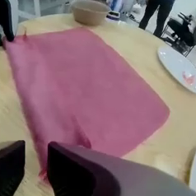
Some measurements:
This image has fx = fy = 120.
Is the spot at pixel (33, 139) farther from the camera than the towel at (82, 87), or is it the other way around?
towel at (82, 87)
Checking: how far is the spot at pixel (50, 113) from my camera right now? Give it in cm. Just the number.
15.0
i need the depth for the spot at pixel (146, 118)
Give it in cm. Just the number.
20.4
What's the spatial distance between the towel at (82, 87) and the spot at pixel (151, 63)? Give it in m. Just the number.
0.193
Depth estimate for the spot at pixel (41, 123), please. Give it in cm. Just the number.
13.8
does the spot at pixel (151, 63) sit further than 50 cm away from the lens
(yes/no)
No.
